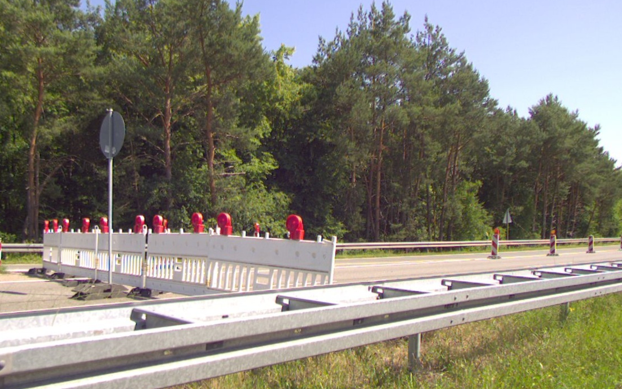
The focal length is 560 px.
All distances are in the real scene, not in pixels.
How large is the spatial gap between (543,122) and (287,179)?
3638 cm

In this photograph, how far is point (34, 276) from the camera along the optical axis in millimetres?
12244

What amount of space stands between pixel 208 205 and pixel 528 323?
25667 millimetres

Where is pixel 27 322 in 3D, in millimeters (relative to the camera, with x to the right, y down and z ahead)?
(-3265, 1414, 5976)

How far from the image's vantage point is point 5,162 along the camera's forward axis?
1375 inches

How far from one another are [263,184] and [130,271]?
94.1 ft

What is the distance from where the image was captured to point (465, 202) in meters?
49.2

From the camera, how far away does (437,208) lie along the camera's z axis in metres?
51.7

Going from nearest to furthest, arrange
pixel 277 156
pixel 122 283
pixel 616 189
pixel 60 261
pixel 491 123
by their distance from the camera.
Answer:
pixel 122 283 → pixel 60 261 → pixel 277 156 → pixel 491 123 → pixel 616 189

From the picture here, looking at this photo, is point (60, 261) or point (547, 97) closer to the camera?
point (60, 261)

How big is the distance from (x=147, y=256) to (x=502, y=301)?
5762mm

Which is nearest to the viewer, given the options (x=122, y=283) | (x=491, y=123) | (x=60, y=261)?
(x=122, y=283)

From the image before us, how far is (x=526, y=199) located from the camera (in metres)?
68.0

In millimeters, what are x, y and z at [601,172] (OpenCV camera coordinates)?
(33272, -2206, 72398)

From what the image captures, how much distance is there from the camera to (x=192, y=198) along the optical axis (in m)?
30.0

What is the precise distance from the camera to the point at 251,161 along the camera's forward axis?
36767 mm

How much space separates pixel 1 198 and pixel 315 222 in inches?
842

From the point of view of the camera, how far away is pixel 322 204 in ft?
130

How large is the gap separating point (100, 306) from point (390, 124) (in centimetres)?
3592

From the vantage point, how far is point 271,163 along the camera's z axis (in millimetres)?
37057

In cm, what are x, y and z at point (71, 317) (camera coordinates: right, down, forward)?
(-292, 144, 643)

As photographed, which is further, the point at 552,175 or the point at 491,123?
the point at 552,175

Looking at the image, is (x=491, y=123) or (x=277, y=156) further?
(x=491, y=123)
